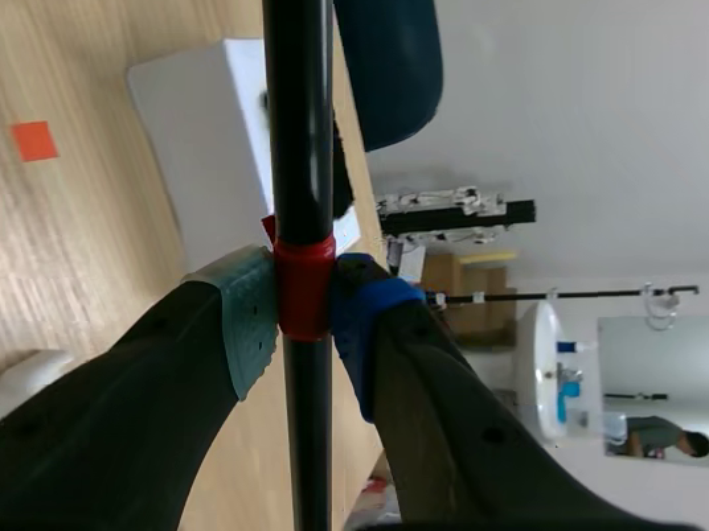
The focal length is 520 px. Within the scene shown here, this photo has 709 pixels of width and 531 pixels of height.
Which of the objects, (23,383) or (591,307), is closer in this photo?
(23,383)

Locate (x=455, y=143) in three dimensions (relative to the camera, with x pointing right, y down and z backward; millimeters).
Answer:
(366, -444, -1869)

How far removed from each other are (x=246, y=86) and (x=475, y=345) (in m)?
2.49

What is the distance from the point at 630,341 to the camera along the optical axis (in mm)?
2528

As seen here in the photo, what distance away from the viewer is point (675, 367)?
2544 millimetres

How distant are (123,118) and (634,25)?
4.830ft

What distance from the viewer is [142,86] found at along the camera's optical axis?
0.31m

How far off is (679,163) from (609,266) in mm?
752

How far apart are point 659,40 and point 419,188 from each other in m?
0.99

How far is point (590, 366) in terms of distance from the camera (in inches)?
94.20

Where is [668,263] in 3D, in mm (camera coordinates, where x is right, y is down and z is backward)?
(1392, -9, -2280)

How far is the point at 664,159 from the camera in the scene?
1.75m

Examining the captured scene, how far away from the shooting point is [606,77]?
1.51m

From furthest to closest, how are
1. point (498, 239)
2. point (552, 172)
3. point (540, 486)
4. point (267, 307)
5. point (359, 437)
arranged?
1. point (498, 239)
2. point (552, 172)
3. point (359, 437)
4. point (267, 307)
5. point (540, 486)

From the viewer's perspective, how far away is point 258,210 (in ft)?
1.02

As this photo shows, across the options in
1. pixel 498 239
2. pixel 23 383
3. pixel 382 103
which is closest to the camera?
pixel 23 383

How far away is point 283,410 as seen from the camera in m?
0.46

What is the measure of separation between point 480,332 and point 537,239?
55.8 cm

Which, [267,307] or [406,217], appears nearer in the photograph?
[267,307]

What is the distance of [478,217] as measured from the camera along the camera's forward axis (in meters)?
1.99

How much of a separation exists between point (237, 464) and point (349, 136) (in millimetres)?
367

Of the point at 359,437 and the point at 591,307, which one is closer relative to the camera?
the point at 359,437

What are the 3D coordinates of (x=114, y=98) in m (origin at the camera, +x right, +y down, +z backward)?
(-0.144, -0.100, -0.304)
